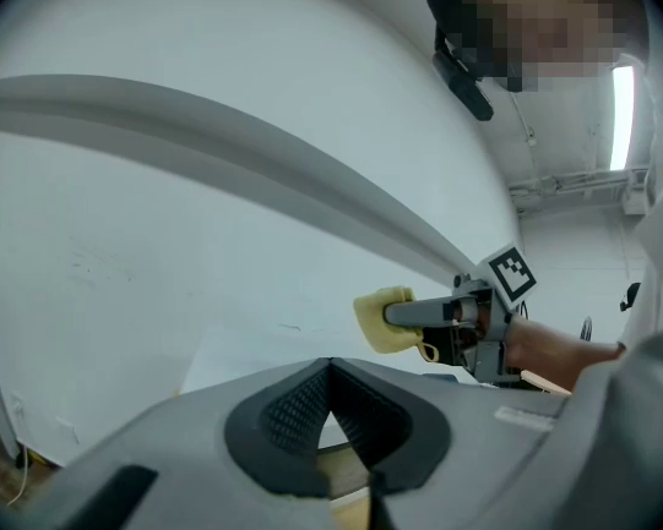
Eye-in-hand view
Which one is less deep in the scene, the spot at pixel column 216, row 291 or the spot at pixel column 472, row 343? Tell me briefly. Looks like the spot at pixel column 472, row 343.
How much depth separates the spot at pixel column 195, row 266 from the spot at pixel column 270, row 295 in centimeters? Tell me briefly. By about 10.8 centimeters.
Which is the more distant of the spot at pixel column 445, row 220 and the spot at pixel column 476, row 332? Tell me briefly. The spot at pixel column 445, row 220 is farther.
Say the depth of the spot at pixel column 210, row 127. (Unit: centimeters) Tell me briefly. The camera is 42.1 centimeters from the spot at pixel column 210, row 127.
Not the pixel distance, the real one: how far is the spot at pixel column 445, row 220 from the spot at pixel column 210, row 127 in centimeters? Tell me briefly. Best guess: 101.4 centimeters.
